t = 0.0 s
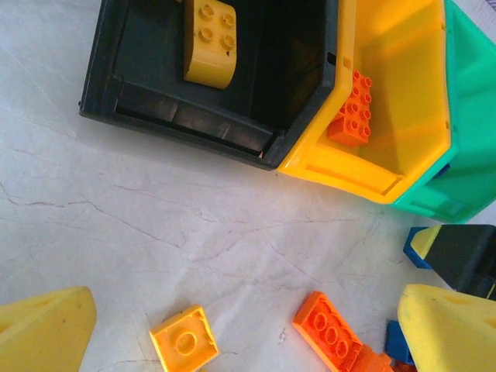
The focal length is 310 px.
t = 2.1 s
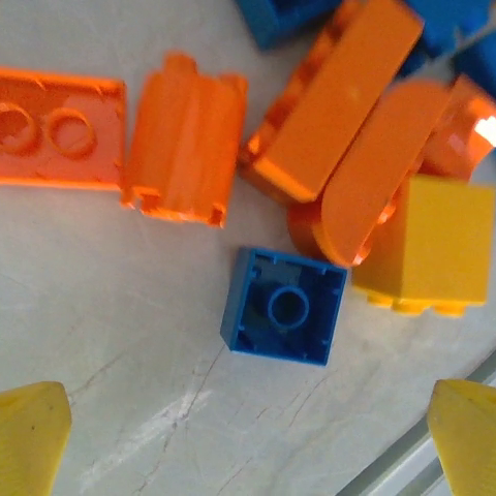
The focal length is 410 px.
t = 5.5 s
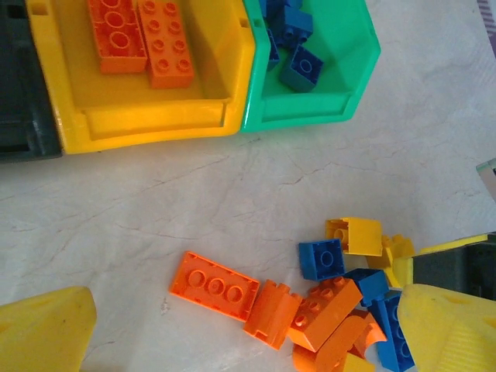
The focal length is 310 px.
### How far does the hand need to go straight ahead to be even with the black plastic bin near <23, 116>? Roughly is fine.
around 10 centimetres

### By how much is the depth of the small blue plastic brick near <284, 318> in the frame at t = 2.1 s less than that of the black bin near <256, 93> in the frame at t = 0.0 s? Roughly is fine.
10 centimetres

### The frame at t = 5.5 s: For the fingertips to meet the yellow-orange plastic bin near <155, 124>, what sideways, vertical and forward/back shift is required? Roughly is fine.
6 centimetres left / 2 centimetres up / 13 centimetres forward

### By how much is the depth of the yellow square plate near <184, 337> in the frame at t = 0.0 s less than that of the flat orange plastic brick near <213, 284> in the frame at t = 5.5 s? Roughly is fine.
5 centimetres

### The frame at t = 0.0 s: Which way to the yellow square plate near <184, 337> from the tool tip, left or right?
left

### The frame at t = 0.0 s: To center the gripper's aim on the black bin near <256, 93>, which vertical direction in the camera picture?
up

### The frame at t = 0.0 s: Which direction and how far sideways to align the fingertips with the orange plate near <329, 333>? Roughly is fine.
7 centimetres right

